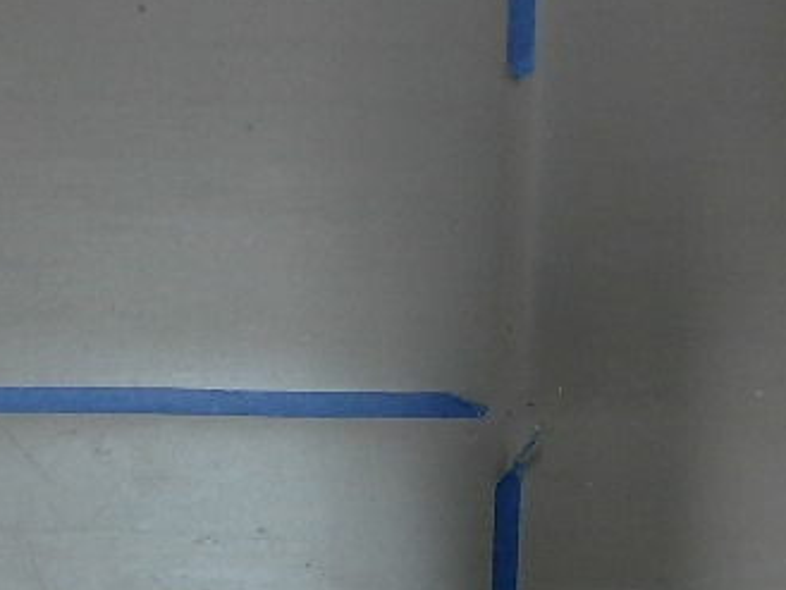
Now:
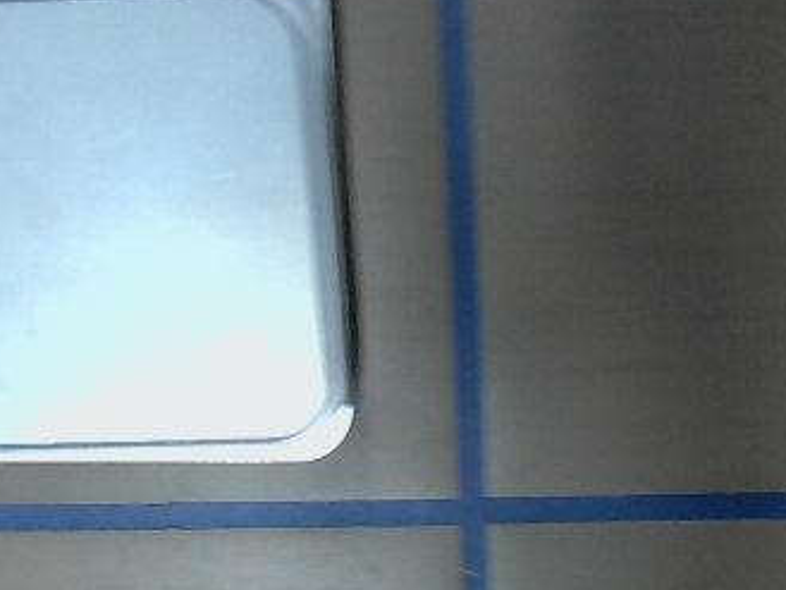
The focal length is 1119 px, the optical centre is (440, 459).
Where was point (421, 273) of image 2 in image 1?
out of view
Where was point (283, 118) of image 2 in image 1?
out of view
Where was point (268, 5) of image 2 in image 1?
out of view
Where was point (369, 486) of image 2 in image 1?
out of view
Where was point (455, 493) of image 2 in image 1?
out of view
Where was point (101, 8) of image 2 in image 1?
out of view
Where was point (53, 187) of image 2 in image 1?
out of view
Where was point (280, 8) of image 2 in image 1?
out of view
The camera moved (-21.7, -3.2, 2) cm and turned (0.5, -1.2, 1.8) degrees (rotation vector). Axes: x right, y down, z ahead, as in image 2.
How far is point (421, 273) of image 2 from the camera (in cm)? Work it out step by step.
In image 1: out of view, so can't triangulate
Depth by eye ≈ 39.3 cm
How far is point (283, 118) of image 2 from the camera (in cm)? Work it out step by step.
In image 1: out of view, so can't triangulate
Depth by eye ≈ 35.6 cm
